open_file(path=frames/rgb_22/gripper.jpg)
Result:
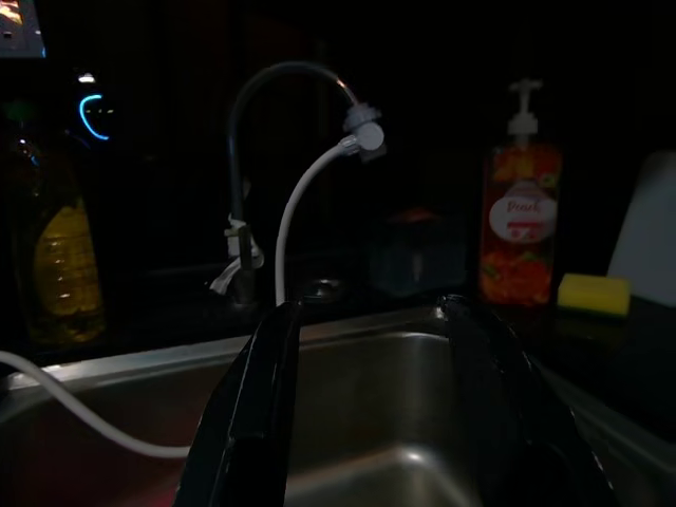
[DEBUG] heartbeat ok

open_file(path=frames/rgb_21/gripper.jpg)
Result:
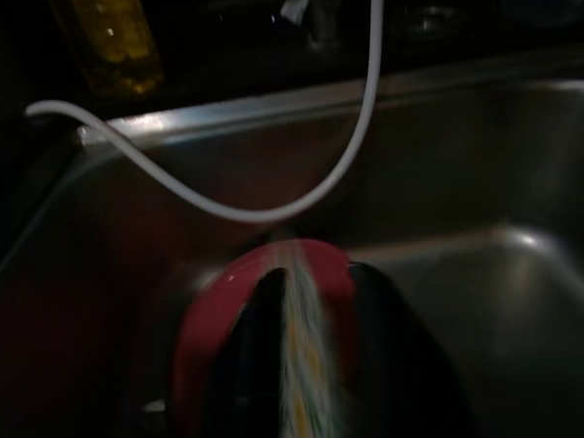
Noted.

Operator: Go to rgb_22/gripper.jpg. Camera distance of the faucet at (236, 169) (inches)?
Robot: 19.3 inches.
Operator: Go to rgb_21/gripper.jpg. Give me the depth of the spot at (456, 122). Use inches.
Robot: 14.4 inches.
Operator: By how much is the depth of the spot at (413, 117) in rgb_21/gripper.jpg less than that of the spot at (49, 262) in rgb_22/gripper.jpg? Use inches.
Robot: 3.9 inches.
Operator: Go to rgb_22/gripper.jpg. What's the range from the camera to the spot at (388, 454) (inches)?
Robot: 21.1 inches.
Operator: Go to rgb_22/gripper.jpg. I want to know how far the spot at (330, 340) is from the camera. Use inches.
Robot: 20.3 inches.
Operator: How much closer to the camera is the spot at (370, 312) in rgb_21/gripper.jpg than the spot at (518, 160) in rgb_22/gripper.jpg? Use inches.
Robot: 16.0 inches.
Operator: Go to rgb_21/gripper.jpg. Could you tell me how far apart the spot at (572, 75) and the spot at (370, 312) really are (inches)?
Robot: 14.7 inches.
